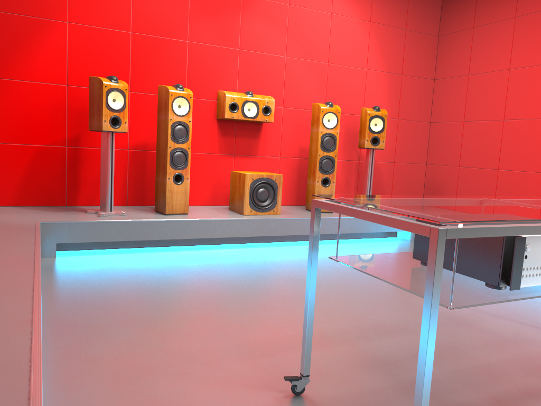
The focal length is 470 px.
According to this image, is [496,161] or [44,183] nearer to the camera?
[44,183]

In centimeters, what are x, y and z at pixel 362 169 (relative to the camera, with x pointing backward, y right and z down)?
(-526, 104, -38)

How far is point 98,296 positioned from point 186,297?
460 mm

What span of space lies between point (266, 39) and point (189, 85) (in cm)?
91

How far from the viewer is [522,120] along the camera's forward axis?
14.9ft

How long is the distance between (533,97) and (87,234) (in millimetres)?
4137

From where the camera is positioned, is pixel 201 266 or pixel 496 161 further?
pixel 496 161

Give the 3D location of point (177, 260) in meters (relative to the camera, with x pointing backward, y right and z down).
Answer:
(-3.36, -0.66, 0.41)

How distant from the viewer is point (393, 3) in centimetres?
516

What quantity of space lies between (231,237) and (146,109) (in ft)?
4.48

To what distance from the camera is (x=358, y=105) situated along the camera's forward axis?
16.8 ft

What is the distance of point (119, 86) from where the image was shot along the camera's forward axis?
11.5 ft

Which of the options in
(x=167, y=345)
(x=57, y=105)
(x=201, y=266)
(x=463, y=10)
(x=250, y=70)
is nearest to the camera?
(x=167, y=345)

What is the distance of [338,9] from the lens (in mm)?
4865

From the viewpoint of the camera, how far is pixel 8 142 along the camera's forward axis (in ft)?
12.2

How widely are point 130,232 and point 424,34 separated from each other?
4.05 metres

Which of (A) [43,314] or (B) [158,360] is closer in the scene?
(B) [158,360]

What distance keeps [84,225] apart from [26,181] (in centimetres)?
91

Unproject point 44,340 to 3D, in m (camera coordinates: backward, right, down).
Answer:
(-1.92, -0.93, 0.56)

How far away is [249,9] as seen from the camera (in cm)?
444

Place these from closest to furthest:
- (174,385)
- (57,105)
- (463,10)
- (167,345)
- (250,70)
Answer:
(174,385) → (167,345) → (57,105) → (250,70) → (463,10)

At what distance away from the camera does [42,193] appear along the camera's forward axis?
3.87 meters

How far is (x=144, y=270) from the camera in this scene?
9.95 feet
